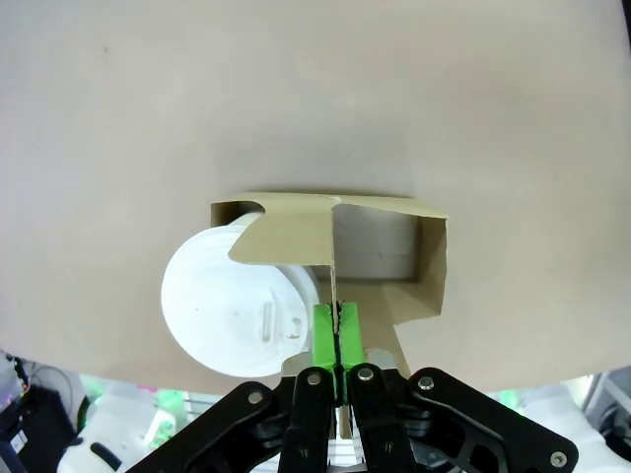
The camera sees the surface at (294, 64) at a depth of 33.2 centimetres.
In camera coordinates, the surface at (57, 423) has a depth of 148.8 centimetres.
Seen from the camera, the surface at (372, 274) lies at a depth of 38.0 centimetres.
The direct distance between the surface at (173, 16) and the surface at (366, 88) works out to 23.0 centimetres.
